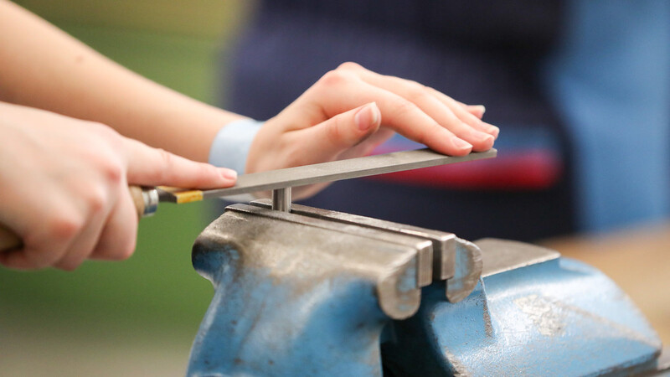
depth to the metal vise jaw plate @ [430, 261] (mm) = 551
